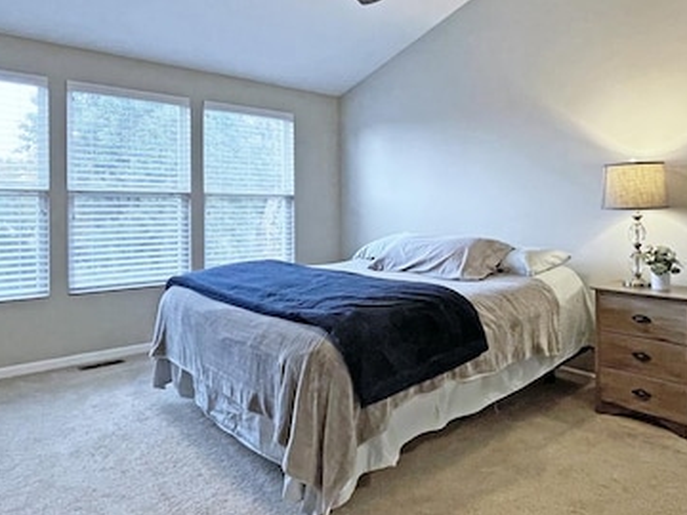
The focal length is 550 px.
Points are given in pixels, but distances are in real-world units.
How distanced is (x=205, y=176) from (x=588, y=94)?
3.32 metres

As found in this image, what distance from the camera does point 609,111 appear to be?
3.29m

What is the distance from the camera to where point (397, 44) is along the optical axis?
4793 millimetres

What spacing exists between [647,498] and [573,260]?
69.7 inches

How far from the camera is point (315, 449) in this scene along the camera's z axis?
222cm

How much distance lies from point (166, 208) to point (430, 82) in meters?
2.47

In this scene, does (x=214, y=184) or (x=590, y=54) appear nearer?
(x=590, y=54)

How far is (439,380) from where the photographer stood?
2.59 metres

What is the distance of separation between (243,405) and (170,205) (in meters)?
2.75

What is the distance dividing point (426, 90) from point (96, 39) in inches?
99.8

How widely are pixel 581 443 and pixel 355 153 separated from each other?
3675mm

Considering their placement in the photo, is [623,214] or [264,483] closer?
[264,483]

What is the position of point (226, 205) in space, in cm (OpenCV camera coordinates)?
(-101, -50, 527)

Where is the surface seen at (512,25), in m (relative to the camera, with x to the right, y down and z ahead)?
(1.27, -1.75, 3.86)

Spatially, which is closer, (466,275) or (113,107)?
(466,275)

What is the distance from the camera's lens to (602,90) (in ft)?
10.9

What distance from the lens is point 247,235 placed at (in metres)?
5.42

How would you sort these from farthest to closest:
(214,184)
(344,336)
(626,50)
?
(214,184) > (626,50) > (344,336)

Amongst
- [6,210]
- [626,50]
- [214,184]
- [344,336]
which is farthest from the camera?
[214,184]

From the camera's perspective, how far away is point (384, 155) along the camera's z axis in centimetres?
522

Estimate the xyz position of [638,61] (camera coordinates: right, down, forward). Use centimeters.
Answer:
(185, -123, 309)

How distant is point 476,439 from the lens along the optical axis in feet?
9.44

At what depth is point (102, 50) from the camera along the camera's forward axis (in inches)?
178
